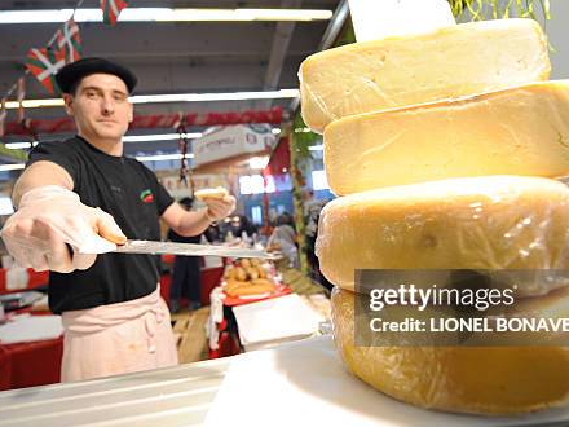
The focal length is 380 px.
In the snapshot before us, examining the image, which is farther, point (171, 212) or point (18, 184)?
point (171, 212)

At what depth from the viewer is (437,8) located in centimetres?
87

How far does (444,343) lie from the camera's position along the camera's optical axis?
568mm

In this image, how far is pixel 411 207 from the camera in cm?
56

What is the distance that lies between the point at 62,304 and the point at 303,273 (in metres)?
2.17

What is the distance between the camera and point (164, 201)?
2.17m

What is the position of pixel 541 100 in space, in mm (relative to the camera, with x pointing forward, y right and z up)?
(586, 397, 175)

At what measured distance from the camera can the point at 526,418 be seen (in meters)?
0.53

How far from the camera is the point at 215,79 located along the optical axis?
33.5 ft

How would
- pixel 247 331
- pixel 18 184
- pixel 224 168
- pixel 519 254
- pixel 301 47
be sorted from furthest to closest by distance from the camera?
pixel 301 47 → pixel 224 168 → pixel 247 331 → pixel 18 184 → pixel 519 254

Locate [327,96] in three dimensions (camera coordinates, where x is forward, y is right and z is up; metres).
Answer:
(0.82, 0.09, 0.25)

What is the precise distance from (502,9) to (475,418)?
4.12 feet

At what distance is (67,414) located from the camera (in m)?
0.69

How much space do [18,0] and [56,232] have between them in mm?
7278

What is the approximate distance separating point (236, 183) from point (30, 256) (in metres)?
7.24

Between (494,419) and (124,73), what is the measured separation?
193cm

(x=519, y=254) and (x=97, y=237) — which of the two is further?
(x=97, y=237)

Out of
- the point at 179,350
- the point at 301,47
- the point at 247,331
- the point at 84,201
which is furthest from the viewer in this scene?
the point at 301,47

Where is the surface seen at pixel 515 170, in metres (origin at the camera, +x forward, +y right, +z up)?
(0.61, 0.37, 0.07)

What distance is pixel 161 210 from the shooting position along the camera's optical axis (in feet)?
7.11

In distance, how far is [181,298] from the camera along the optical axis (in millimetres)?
7658

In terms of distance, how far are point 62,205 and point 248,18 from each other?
6076 millimetres
